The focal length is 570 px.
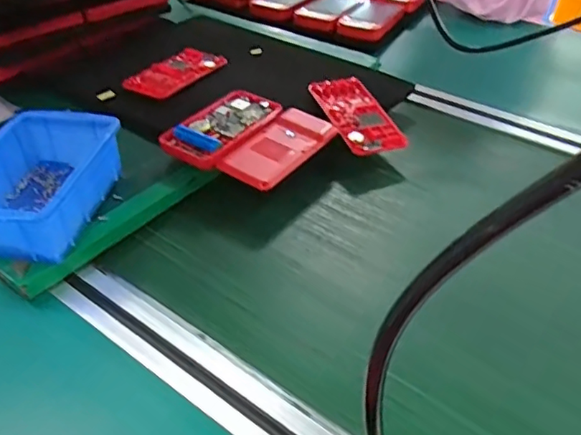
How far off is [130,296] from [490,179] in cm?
37.9

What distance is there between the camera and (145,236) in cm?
49.4

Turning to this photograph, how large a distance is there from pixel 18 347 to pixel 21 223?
357 millimetres

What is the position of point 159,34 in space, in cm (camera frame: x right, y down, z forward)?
(-18.8, -26.3, 83.7)

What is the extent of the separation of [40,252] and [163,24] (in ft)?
1.608

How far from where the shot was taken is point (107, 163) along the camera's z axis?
0.500 meters

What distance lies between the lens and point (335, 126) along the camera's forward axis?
581 mm

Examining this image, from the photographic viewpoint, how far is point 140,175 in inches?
22.06

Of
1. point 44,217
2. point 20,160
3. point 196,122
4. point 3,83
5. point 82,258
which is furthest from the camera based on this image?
point 3,83

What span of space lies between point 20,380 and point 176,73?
440 mm

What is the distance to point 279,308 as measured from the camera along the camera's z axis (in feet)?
1.692

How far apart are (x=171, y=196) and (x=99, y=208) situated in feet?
0.207

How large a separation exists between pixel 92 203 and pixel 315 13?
1.659 feet

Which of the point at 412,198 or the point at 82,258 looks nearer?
the point at 82,258

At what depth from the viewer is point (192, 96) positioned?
67.1cm

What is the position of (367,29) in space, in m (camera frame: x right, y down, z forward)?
(0.106, -0.258, 0.806)

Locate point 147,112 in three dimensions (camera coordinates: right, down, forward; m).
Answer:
(-0.157, -0.115, 0.634)

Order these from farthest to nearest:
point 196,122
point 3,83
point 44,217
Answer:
1. point 3,83
2. point 196,122
3. point 44,217

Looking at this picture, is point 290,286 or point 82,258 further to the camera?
point 290,286

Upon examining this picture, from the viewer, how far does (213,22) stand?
79.5 centimetres

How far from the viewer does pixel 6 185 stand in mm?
503

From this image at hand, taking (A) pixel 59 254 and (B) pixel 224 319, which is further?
(B) pixel 224 319

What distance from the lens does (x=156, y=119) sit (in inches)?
24.98
